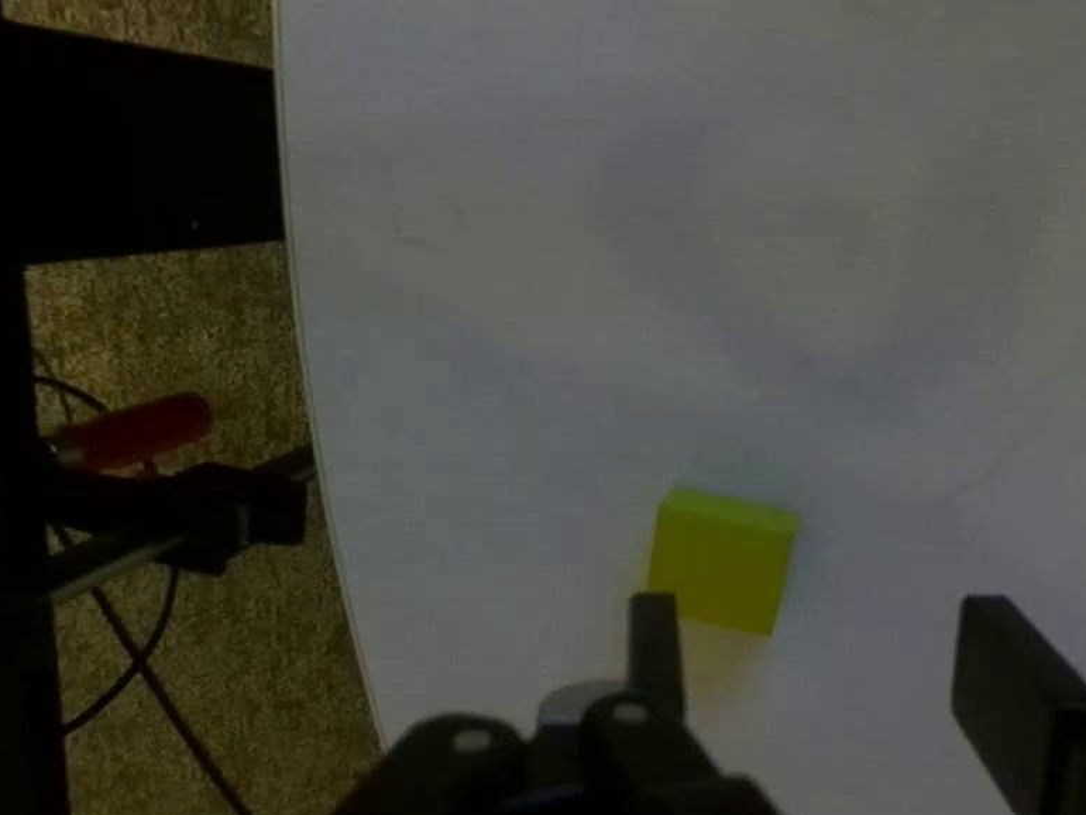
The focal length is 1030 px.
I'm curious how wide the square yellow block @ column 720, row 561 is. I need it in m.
About 0.032 meters.
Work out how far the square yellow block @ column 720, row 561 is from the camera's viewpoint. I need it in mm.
About 247 millimeters.
